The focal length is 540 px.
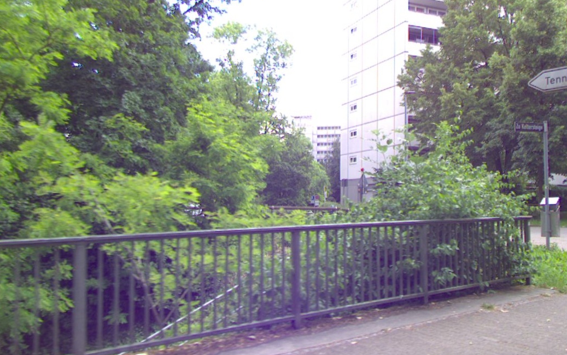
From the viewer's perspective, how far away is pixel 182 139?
54.3 feet

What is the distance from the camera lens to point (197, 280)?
43.2 ft

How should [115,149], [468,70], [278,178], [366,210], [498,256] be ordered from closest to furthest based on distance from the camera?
[498,256] → [366,210] → [115,149] → [468,70] → [278,178]

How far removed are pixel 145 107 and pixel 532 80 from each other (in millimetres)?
9514

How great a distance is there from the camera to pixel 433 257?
7.01 metres

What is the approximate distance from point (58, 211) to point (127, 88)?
9.61 meters

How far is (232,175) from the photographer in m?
13.6

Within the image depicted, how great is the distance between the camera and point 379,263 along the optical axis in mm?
6862

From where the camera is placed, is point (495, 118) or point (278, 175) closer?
point (495, 118)

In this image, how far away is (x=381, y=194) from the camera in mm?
8265

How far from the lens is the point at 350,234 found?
6.45 metres

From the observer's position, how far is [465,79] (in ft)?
110

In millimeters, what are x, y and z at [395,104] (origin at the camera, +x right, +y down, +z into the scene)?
(10156, -6306, 49144)

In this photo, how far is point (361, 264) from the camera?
6.89 meters

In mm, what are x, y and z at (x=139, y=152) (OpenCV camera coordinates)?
(-3672, -624, 13931)

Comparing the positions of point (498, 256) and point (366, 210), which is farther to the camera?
point (366, 210)

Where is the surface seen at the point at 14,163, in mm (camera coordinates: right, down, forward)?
(-5534, -276, 11229)

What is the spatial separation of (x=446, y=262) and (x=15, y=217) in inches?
369

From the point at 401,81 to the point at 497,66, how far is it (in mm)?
7115

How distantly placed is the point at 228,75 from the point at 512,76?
21.0m

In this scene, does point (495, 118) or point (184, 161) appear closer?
point (184, 161)

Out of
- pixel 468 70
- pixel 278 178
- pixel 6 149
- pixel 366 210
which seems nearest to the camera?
pixel 366 210

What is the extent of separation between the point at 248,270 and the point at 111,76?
6.42 meters
